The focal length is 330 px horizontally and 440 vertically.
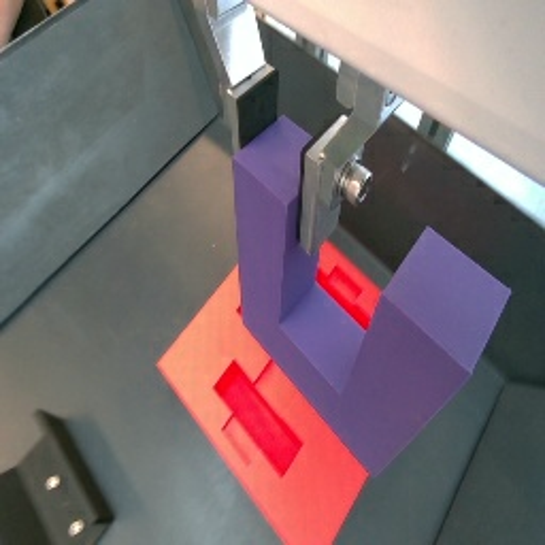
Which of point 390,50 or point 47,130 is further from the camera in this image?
point 47,130

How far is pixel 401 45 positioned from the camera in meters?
0.07

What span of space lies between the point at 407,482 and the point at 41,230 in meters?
0.55

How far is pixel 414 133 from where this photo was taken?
381mm

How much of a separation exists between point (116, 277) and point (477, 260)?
0.48 m

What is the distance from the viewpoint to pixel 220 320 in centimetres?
40.1

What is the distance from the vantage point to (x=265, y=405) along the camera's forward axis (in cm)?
40.6

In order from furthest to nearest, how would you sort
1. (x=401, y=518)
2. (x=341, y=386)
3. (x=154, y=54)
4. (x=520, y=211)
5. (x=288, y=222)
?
(x=154, y=54) → (x=401, y=518) → (x=520, y=211) → (x=341, y=386) → (x=288, y=222)

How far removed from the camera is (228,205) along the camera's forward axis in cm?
52.7

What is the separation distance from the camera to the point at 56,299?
0.48 metres

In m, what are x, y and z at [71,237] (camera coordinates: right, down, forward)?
(-0.292, -0.039, 0.494)

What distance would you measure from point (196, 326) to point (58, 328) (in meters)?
0.22

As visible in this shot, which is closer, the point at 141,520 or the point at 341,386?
the point at 341,386

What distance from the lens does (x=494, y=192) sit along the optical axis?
341 mm

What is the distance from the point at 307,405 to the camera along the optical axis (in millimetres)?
363

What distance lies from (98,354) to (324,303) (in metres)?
0.37

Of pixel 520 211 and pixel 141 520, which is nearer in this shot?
pixel 520 211

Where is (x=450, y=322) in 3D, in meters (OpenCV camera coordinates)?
(0.057, 0.012, 0.102)

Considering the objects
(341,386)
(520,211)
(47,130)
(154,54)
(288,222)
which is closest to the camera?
(288,222)

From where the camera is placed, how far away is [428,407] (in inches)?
4.57

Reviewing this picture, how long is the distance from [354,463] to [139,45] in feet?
1.78

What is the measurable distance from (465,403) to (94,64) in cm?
62.7

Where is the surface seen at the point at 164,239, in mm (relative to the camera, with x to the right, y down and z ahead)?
(-155, -37, 509)
